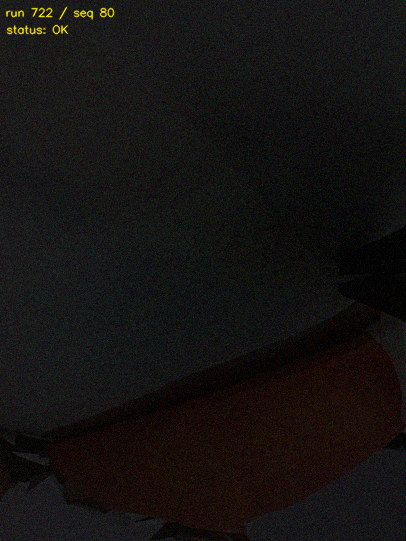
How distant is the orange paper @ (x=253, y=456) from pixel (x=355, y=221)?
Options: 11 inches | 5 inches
5 inches
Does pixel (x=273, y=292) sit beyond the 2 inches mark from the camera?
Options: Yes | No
Yes
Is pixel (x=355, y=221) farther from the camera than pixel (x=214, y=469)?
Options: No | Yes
No
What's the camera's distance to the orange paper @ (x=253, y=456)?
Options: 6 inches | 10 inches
6 inches
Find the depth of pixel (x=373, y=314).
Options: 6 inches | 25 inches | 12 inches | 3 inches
3 inches
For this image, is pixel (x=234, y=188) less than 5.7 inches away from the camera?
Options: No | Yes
Yes
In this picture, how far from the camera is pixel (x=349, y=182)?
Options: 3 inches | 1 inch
3 inches
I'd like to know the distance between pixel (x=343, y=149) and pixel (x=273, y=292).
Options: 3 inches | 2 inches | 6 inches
2 inches
